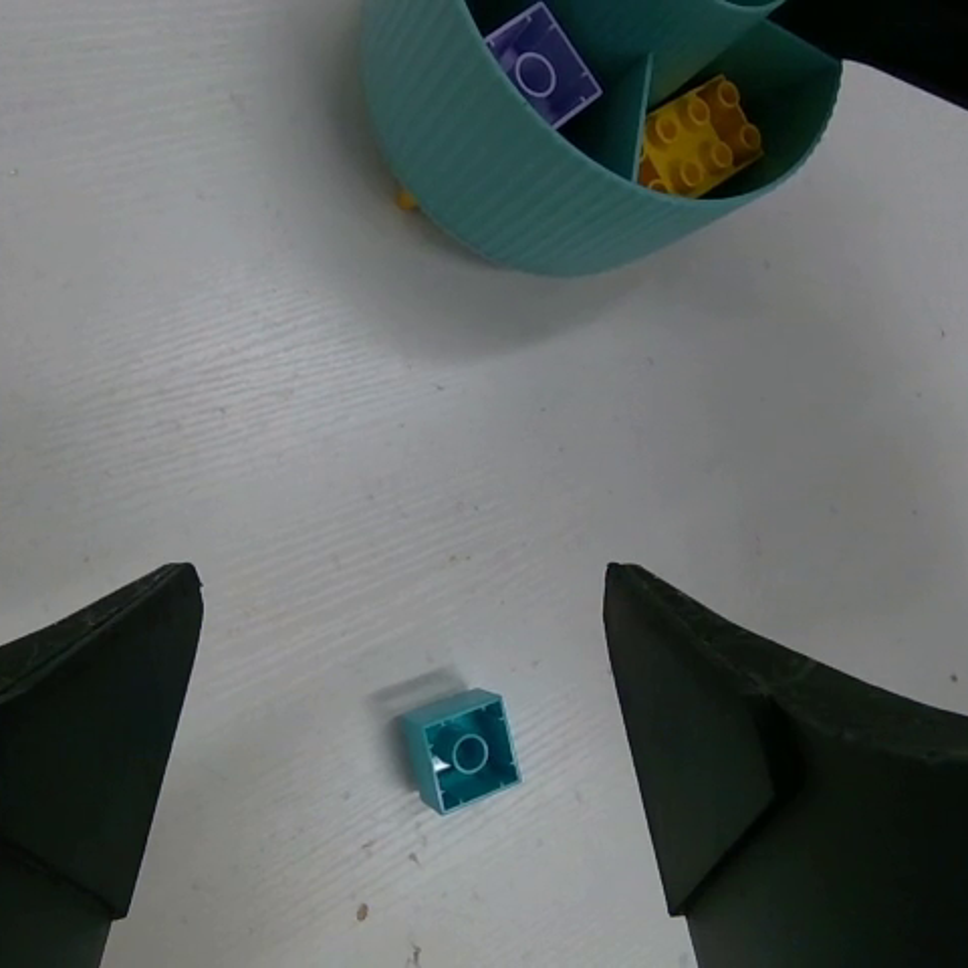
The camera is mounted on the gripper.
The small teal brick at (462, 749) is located 150 millimeters from the end effector's fingertips.
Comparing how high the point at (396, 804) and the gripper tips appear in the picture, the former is lower.
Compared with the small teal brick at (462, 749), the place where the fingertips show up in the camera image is higher.
